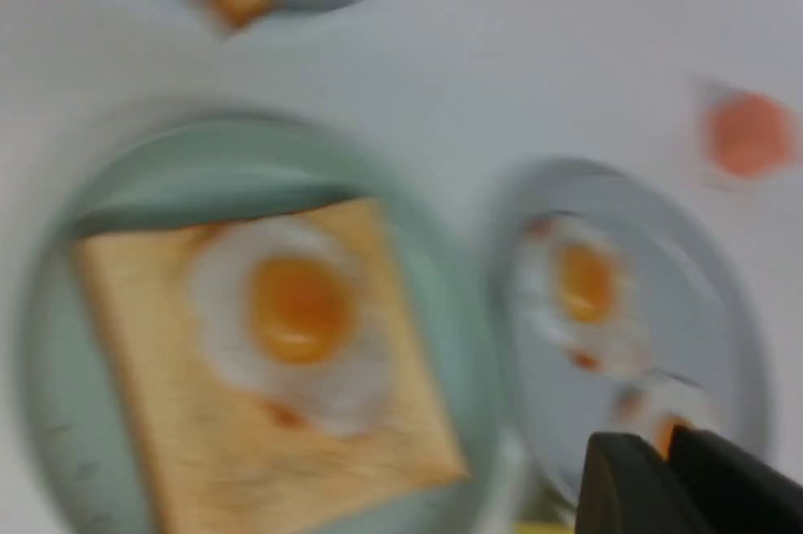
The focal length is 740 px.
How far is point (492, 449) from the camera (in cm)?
30.3
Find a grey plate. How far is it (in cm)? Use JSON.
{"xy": [693, 309], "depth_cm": 41.5}
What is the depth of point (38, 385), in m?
0.230
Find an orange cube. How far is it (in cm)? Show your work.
Position in the image: (751, 127)
Opposite edges: (736, 96), (764, 174)
Size in pixels = √((764 − 736)² + (174 − 96)²) = 83 px
Actual size ≈ 5.4 cm
Depth = focal length × actual size ÷ size in pixels = 740 × 5.4 ÷ 83 = 48.1 cm
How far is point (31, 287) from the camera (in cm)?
23.9
